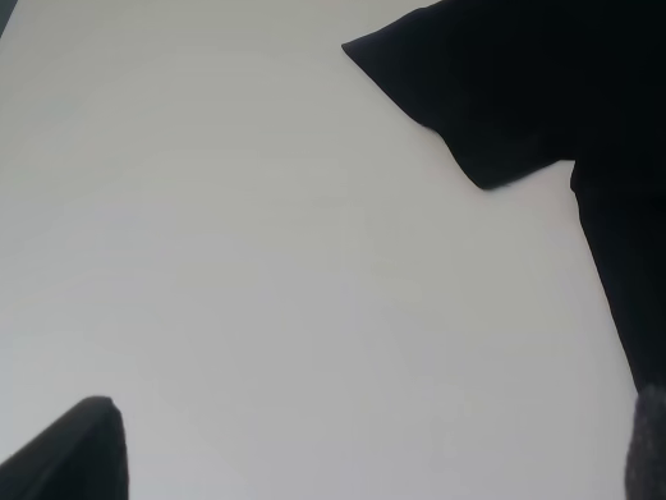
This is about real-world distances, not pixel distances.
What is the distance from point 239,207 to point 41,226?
10.8 cm

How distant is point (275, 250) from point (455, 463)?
15.0 cm

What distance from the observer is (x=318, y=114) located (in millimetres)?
492

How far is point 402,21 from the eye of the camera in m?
0.548

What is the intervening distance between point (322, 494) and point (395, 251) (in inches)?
5.55

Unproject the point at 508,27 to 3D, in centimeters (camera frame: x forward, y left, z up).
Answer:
(54.0, -12.2, 15.6)

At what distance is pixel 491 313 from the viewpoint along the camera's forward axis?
39.3 centimetres

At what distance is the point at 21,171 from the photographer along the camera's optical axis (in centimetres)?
45.8

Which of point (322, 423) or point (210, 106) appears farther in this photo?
point (210, 106)

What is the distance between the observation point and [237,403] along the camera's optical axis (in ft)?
1.189

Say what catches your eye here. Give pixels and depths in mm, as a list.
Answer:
- T-shirt (661,178): 440 mm
- bare table (251,242): 426 mm

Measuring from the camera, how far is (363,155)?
46.9cm

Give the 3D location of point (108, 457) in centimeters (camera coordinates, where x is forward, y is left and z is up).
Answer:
(9.9, 2.8, -2.6)

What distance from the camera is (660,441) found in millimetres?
98

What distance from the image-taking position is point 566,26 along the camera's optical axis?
54.0 cm

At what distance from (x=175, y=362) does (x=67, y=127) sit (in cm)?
18.9
